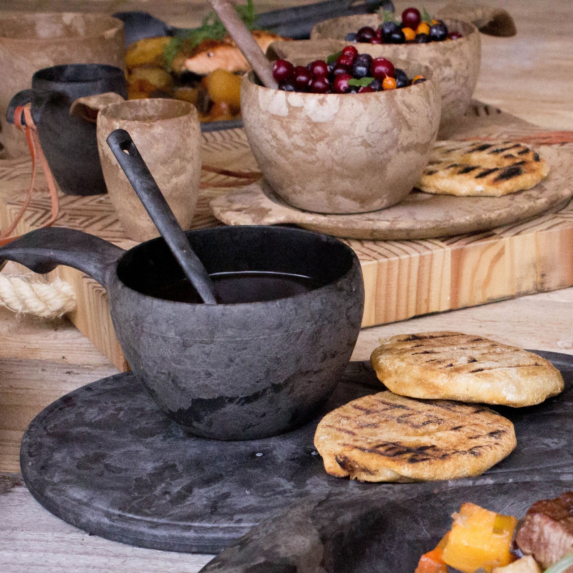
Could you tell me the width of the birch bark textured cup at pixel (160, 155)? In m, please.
0.062m
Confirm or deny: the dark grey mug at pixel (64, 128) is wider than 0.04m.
Yes
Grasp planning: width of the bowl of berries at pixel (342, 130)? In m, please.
0.117m
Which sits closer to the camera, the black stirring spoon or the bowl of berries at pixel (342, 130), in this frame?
The black stirring spoon
